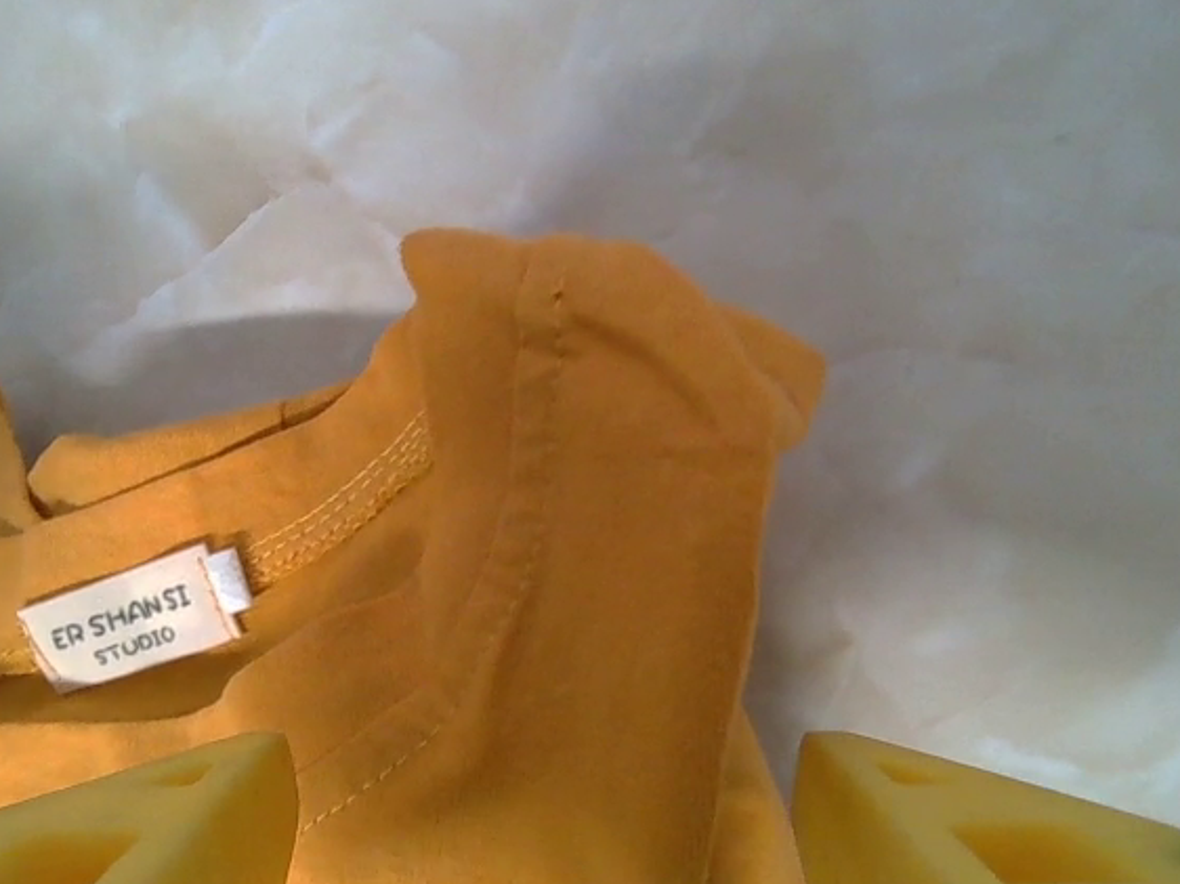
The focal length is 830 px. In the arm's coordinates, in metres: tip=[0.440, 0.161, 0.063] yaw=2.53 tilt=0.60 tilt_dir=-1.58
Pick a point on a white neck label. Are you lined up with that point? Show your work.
White neck label: at (118, 618)
Where the gripper would land if lowered vertically: (586, 736)
Gap right in the image ≈ -0.087 m
Gap up in the image ≈ 0.010 m
Image right, in the arm's axes = (cos(yaw), sin(yaw)) = (cos(2.53), sin(2.53)) = (-0.819, 0.574)
Image up, in the arm's axes = (-sin(yaw), cos(yaw)) = (-0.574, -0.819)
Move = gap right · image right + gap up · image up = -0.087 · (-0.819, 0.574) + 0.010 · (-0.574, -0.819) = (0.066, -0.058) m
Goal = tip + move = (0.440, 0.161) + (0.066, -0.058) = (0.506, 0.103) m
Distance to move = √(0.066² + (-0.058)²) = 0.088 m
Lined up (within 0.02 m)? 0.088 ≥ 0.02, so no
